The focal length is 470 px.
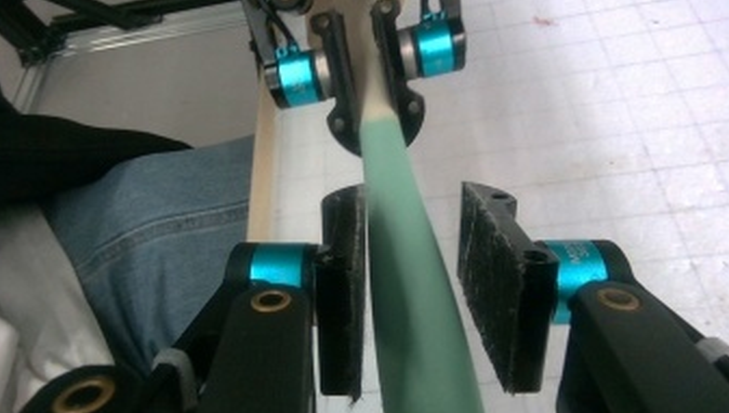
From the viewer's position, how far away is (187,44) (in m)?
1.323

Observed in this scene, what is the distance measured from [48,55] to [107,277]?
1476 mm

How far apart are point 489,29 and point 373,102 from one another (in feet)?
0.520

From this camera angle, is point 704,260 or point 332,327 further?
point 704,260

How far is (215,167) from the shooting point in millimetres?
317

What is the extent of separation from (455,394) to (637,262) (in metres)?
0.140

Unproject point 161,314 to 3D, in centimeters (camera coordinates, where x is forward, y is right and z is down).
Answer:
(30.3, -13.1, 7.0)

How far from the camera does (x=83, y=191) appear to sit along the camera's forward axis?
12.72 inches

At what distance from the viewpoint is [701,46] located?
0.220 metres

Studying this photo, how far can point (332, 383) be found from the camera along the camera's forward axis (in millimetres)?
79

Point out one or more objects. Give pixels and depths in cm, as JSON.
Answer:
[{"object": "green handle", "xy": [407, 241], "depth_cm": 9.1}]

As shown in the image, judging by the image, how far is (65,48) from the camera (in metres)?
1.426

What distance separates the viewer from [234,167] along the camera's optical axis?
0.315m

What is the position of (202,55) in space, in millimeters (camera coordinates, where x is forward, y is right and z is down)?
(1284, -444, -414)

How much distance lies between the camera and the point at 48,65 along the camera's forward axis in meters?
1.404

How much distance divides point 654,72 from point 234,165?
246 mm

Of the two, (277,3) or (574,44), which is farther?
(574,44)

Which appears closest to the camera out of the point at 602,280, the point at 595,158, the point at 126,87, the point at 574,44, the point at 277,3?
the point at 602,280
